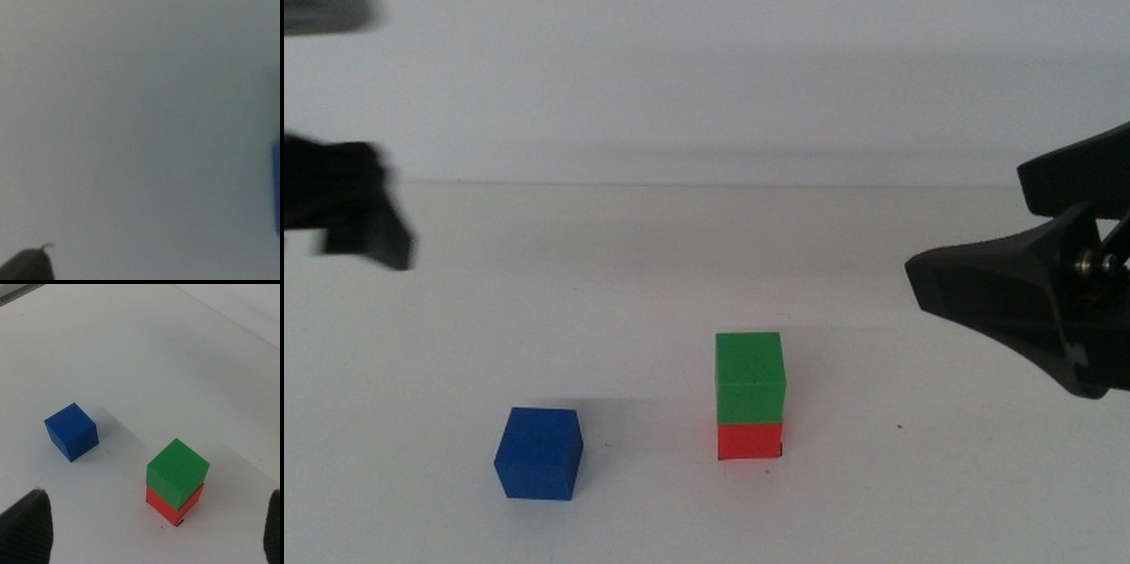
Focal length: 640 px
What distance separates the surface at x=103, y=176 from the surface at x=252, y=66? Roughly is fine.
0.11 m.
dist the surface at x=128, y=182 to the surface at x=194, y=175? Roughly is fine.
0.04 m.
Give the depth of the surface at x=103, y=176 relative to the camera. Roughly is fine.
0.37 m.
